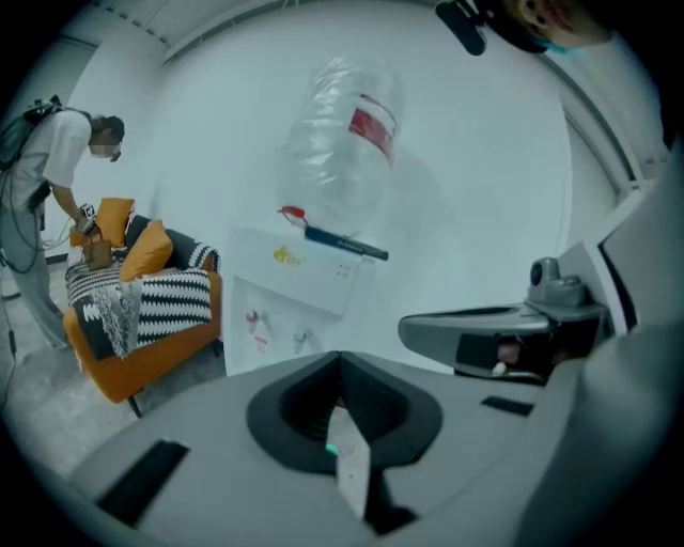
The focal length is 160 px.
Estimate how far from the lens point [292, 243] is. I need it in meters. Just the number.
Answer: 0.264
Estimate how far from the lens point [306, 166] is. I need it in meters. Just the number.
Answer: 0.273
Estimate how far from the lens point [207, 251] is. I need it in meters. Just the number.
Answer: 0.641
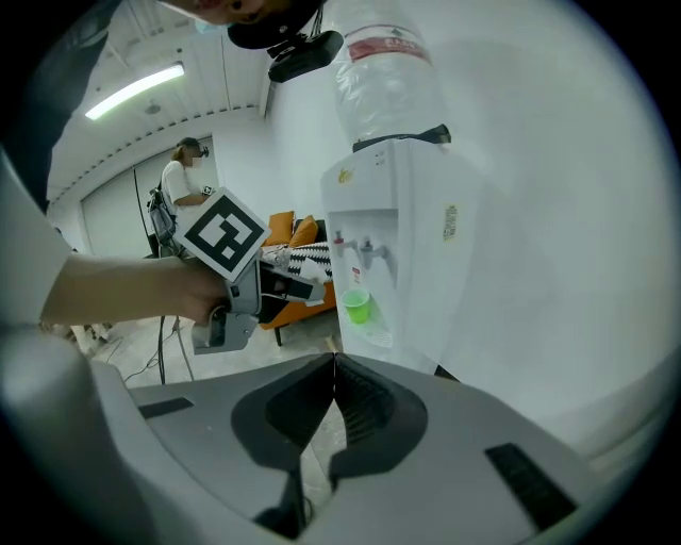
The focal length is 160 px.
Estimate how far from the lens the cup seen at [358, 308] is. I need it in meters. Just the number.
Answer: 0.377
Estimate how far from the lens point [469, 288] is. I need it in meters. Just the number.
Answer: 0.392
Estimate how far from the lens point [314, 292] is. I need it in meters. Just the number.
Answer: 0.222
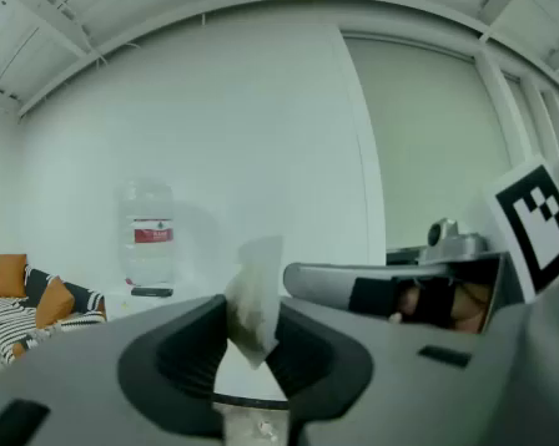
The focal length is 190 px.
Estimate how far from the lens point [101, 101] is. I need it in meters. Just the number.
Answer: 0.945
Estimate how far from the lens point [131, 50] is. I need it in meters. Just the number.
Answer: 0.943
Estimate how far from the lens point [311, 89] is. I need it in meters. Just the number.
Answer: 0.916
